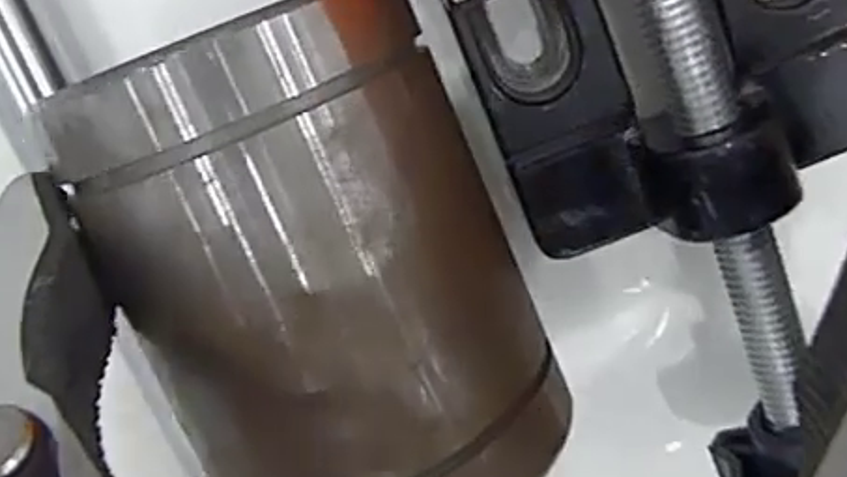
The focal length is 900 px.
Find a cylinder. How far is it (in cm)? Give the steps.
Location: (283, 210)
Edge pixels: (153, 364), (498, 220)
Span in pixels = sqrt((498 - 153)**2 + (364 - 220)**2) = 374 px
Actual span ~ 4.9 cm
Distance = focal length * actual span / span in pixels = 900 * 4.9 / 374 = 11.8 cm
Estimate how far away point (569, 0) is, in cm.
13.2
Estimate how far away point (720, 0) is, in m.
0.129
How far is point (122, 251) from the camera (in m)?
0.110
